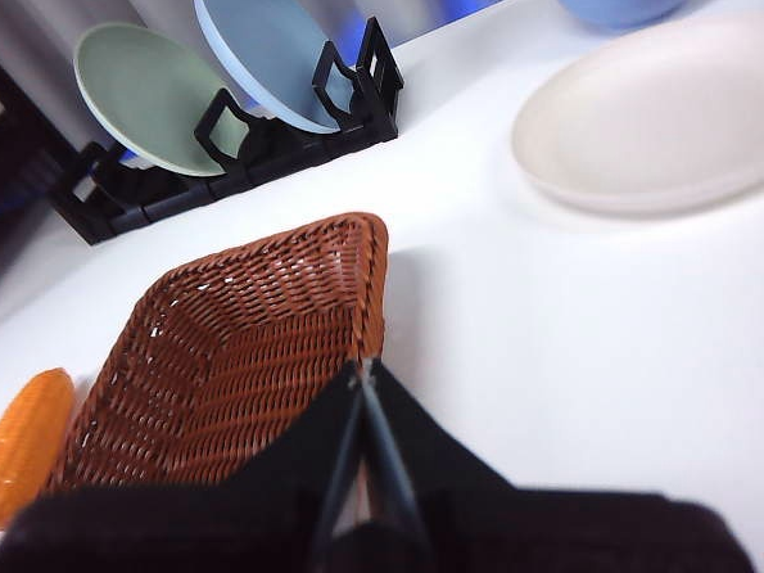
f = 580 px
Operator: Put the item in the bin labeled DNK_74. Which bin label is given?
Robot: DNK_74
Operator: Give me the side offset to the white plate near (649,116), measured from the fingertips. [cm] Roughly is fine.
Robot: right by 20
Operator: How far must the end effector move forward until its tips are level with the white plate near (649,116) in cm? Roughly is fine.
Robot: 32
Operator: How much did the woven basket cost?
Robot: I can't tell the basket's price from the photo.
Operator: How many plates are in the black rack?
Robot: There are two plates in the black rack.
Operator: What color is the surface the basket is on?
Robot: The basket is on a white surface.
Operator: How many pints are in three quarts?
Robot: There are six pints in three quarts.
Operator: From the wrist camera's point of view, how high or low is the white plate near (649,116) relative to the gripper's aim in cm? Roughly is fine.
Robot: up by 2
